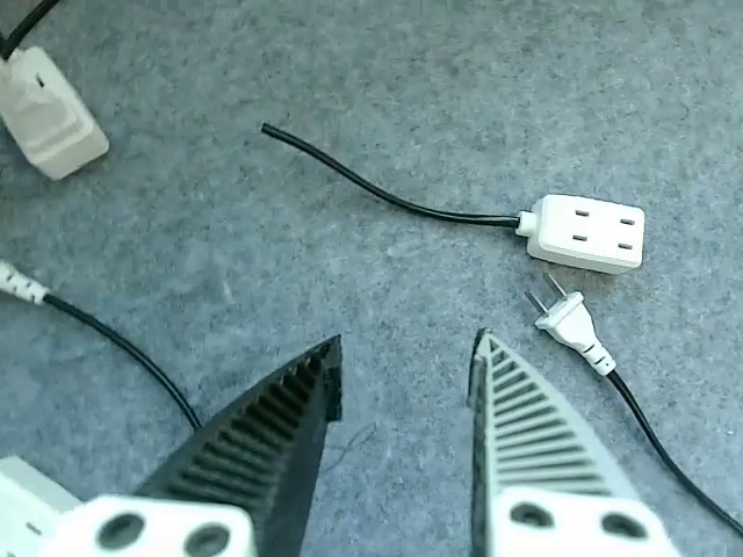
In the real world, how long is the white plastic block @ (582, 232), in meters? My estimate is 0.055 meters.
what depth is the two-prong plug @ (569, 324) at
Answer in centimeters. Roughly 23.9 centimeters from the viewpoint.
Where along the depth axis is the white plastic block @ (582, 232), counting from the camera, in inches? I'd say 9.3 inches.
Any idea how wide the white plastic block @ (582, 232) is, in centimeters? My estimate is 3.1 centimeters.
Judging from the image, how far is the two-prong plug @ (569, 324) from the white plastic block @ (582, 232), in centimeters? My estimate is 4.2 centimeters.
